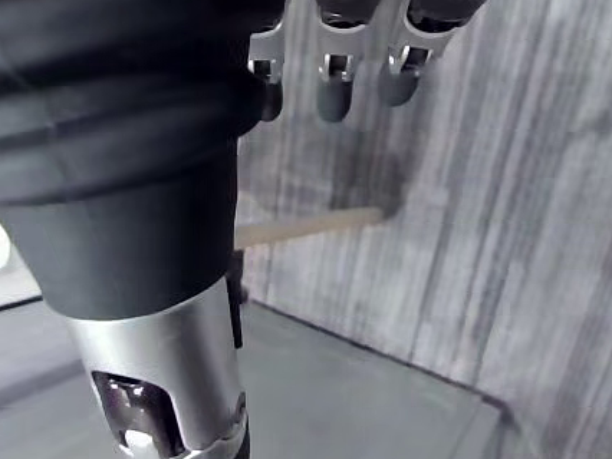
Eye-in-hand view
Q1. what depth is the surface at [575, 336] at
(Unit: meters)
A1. 0.59

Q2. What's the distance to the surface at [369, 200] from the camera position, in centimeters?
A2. 70

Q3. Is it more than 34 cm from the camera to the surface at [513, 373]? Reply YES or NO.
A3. YES

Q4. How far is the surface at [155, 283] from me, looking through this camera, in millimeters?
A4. 59

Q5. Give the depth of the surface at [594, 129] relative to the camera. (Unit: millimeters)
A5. 541

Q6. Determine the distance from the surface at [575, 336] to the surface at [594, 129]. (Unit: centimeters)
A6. 26

